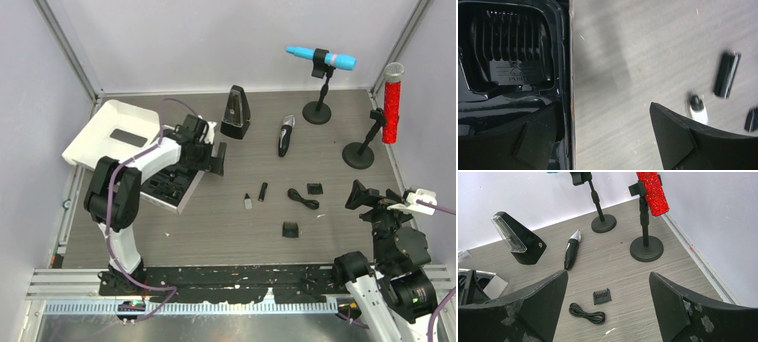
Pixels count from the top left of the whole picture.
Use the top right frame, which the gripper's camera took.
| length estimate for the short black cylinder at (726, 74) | 0.066 m |
